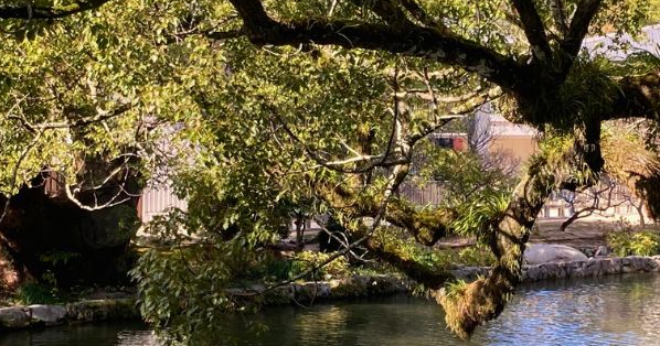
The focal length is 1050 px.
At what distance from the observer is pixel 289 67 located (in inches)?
333

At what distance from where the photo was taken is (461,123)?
65.1 feet

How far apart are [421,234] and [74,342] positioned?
8.41 metres

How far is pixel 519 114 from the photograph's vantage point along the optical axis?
7353 mm

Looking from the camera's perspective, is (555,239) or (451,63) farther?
(555,239)

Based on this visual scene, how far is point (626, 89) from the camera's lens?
736 cm

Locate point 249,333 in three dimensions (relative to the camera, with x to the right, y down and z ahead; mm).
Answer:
(-1194, 2411, 15886)

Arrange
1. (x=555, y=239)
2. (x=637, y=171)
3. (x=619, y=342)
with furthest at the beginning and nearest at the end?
1. (x=555, y=239)
2. (x=619, y=342)
3. (x=637, y=171)

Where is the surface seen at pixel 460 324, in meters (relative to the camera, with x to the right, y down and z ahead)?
(1.04, 1.20, 8.31)

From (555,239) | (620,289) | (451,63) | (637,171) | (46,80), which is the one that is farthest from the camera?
(555,239)

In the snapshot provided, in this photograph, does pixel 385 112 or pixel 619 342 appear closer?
pixel 385 112

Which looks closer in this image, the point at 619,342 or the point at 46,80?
the point at 46,80

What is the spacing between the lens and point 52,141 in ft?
30.9

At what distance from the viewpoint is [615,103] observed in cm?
722

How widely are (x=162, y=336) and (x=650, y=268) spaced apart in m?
17.2

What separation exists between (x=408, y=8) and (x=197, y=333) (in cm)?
264

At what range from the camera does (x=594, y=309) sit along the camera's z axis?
1810 cm

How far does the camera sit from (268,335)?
1608cm

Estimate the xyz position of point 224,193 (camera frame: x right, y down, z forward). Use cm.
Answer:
(-76, 15, 771)

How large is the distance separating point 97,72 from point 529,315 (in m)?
10.6

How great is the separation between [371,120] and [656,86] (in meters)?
2.50

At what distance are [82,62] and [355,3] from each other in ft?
11.3

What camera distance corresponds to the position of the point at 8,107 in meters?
9.35
